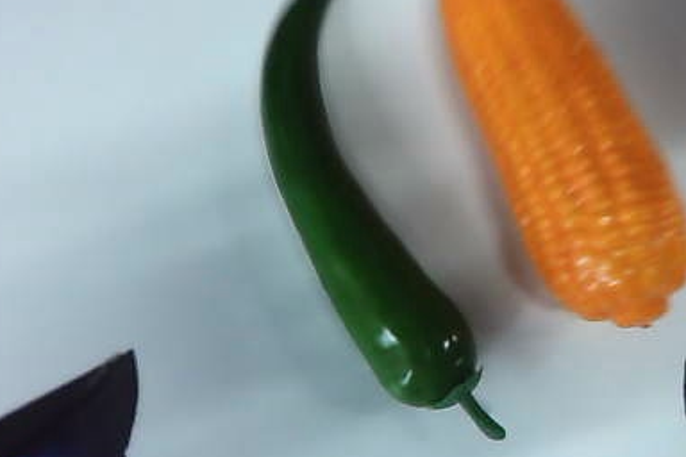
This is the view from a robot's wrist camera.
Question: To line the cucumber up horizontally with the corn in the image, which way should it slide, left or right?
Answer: right

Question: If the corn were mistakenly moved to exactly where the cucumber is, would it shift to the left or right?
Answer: left

